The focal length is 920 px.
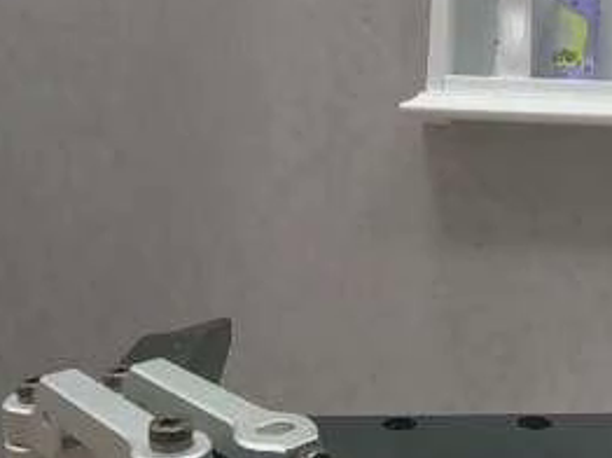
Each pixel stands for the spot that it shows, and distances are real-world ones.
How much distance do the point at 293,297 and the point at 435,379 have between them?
0.179 meters

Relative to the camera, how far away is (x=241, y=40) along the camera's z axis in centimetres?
103.5

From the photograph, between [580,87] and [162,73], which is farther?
[162,73]

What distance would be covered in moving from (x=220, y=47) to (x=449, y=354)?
1.393ft

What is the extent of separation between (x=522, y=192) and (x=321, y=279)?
23.9 cm

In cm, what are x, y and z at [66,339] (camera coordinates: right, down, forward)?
(-27.4, 12.5, 111.3)

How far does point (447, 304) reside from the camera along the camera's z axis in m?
0.978

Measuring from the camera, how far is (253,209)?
1039 millimetres

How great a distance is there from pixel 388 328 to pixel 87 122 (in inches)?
16.77

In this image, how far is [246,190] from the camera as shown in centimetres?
104.1

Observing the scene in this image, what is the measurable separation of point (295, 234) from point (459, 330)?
207mm

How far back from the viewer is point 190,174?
1.060 m

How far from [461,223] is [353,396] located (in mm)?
220

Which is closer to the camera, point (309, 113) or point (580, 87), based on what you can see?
point (580, 87)

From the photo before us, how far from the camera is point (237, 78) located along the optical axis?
40.88 inches

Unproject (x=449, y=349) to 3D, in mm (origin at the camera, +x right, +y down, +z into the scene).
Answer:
(153, 126, 979)

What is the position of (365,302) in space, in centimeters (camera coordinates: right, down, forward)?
(6.6, 7.8, 100.5)

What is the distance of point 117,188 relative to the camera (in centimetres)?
108.7

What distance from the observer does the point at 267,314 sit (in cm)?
103.9

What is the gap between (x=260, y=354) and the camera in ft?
3.425
